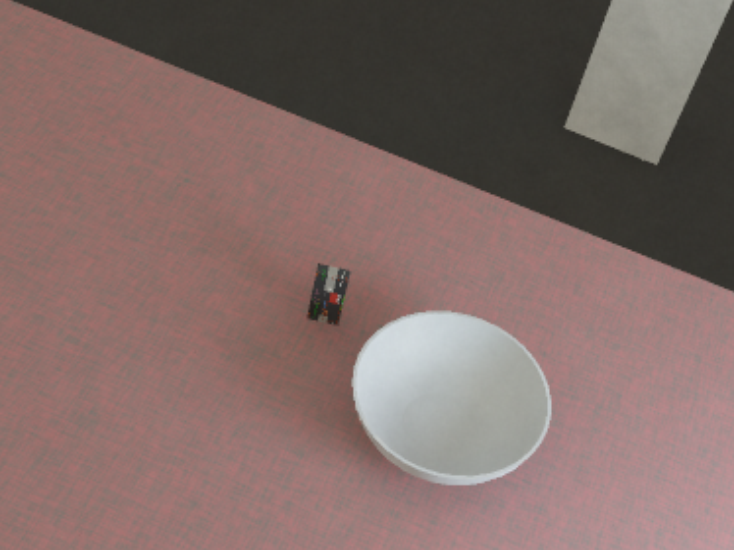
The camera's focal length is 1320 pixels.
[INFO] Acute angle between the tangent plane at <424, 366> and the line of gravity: 50 deg
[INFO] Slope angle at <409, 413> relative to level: 2 deg
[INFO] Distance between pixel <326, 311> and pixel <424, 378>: 10.6cm
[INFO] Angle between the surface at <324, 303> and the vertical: 0 deg
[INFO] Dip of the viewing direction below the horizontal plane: 49 deg
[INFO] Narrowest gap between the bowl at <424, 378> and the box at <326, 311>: 5.1cm
